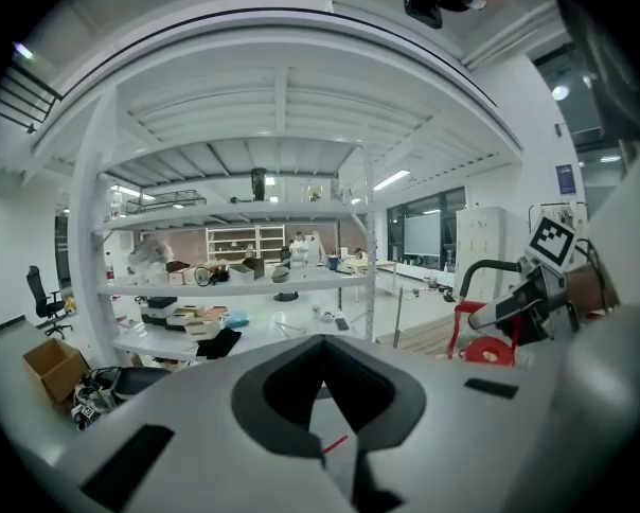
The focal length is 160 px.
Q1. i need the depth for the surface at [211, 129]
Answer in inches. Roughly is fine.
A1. 63 inches

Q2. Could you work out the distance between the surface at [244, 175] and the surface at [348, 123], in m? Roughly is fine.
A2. 1.62 meters

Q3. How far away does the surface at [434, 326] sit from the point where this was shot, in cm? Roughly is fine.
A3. 175 centimeters

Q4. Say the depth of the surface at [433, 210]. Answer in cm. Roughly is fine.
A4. 384 centimeters

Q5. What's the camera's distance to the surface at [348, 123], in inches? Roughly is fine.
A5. 70 inches

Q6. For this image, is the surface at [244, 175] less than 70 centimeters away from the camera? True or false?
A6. false

